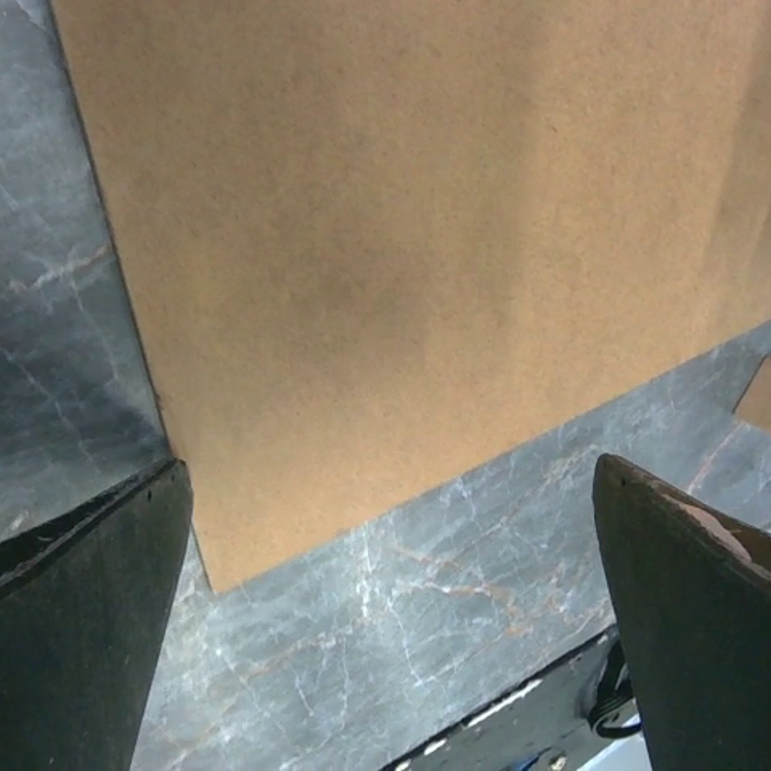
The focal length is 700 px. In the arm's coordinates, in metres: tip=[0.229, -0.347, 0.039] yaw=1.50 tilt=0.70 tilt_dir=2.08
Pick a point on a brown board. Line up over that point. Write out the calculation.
Brown board: pixel (455, 212)
Where the gripper would land: (322, 416)
Offset right in the image ~ 0.038 m
Offset up in the image ~ 0.045 m
Image right, in the arm's axes = (cos(yaw), sin(yaw)) = (cos(1.50), sin(1.50)) = (0.071, 0.997)
Image up, in the arm's axes = (-sin(yaw), cos(yaw)) = (-0.997, 0.071)
Move = offset right * image right + offset up * image up = 0.038 * (0.071, 0.997) + 0.045 * (-0.997, 0.071) = (-0.042, 0.041) m
Target = tip + move = (0.229, -0.347) + (-0.042, 0.041) = (0.187, -0.306) m
Distance to move = sqrt((-0.042)**2 + 0.041**2) = 0.059 m
Already lined up (within 0.02 m)? 0.059 >= 0.02, so no
